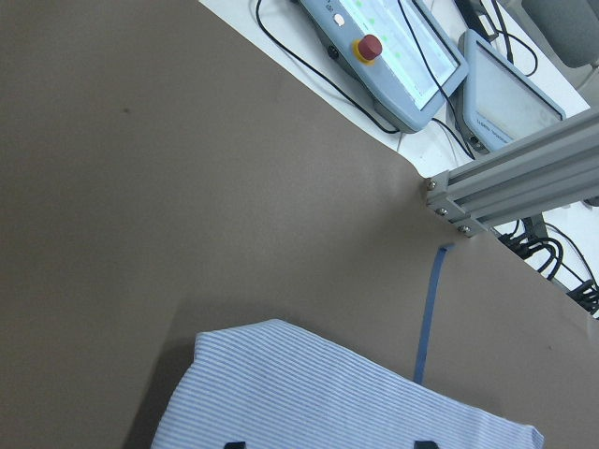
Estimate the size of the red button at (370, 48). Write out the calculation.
True size ≈ 2.8 cm
Endpoints: (361, 39), (378, 56)
Apparent size = sqrt((378 - 361)^2 + (56 - 39)^2) = 24 px
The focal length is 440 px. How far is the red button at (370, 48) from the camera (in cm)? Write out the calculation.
Depth = focal length * true size / apparent size = 440 * 2.8 / 24 = 51.3 cm
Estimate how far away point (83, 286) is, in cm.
22.4
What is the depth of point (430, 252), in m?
0.390
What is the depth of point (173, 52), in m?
0.297
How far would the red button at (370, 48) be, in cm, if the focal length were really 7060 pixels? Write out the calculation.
Depth = focal length * true size / apparent size = 7060 * 2.8 / 24 = 823.7 cm
